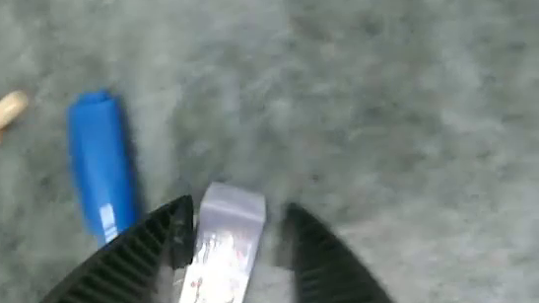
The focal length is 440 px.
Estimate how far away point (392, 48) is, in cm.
10.6
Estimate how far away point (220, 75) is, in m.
0.114
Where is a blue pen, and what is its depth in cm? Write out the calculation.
Location: (101, 165)
Edges: (73, 171), (133, 162)
Apparent span = sqrt((133 - 73)^2 + (171 - 162)^2) = 61 px
Real span: about 1.6 cm
Depth = focal length * real span / apparent span = 440 * 1.6 / 61 = 11.5 cm
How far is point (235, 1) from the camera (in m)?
0.109
